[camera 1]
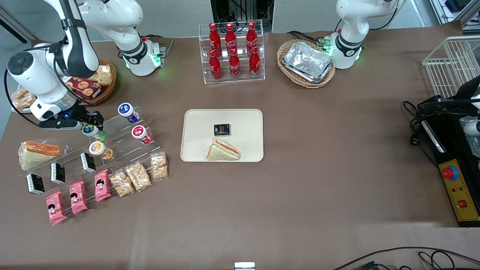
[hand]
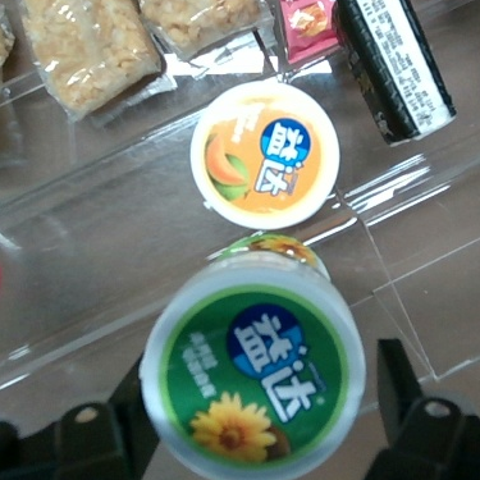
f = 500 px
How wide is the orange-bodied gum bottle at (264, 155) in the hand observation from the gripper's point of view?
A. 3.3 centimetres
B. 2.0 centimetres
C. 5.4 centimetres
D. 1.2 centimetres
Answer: C.
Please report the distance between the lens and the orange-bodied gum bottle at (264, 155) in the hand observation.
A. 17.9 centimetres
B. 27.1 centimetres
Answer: A.
